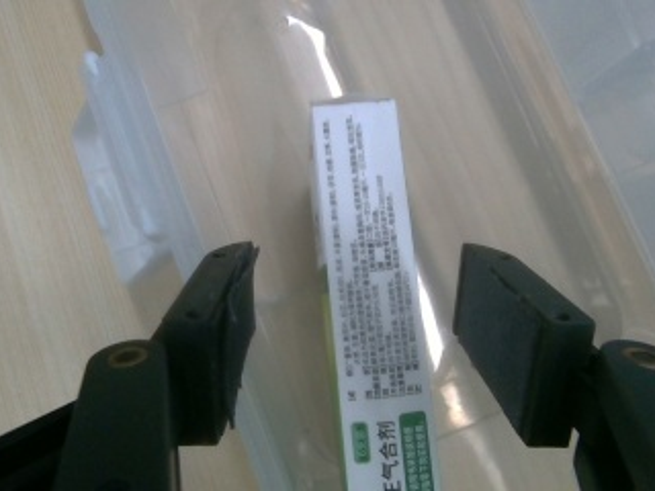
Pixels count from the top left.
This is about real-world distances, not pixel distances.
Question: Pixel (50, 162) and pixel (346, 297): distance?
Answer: 18.9 centimeters

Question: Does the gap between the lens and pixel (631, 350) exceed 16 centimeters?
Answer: no

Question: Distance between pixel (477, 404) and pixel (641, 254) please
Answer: 11.9 centimeters

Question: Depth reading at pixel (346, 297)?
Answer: 13.2 centimeters

